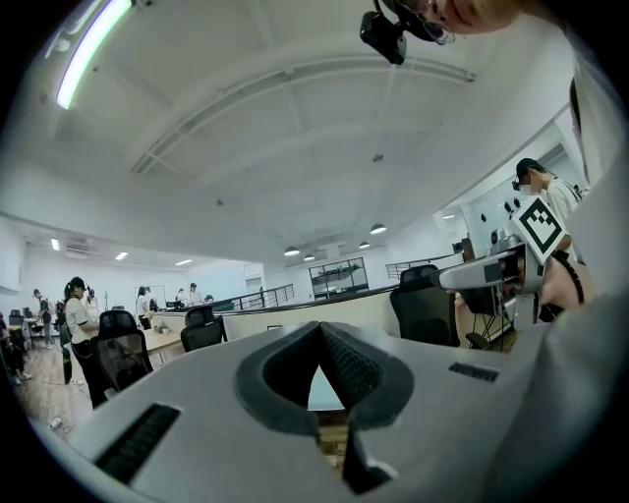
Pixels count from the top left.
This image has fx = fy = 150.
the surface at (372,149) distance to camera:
2.62 meters
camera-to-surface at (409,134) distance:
2.20 meters
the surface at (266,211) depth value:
4.14 meters
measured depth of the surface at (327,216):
5.01 meters
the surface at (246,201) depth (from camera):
3.54 meters
